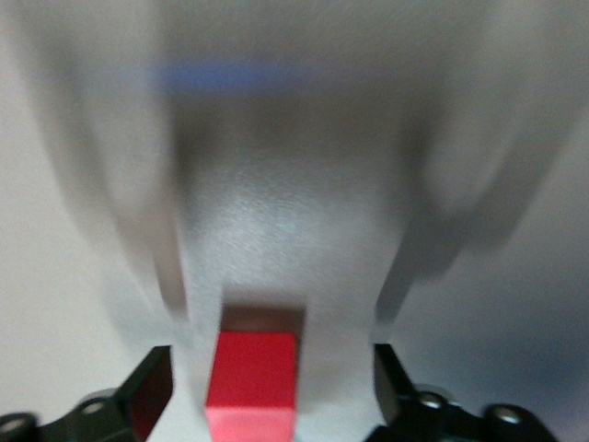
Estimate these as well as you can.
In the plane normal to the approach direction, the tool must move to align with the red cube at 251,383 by 0.8 cm left and 0.4 cm down.
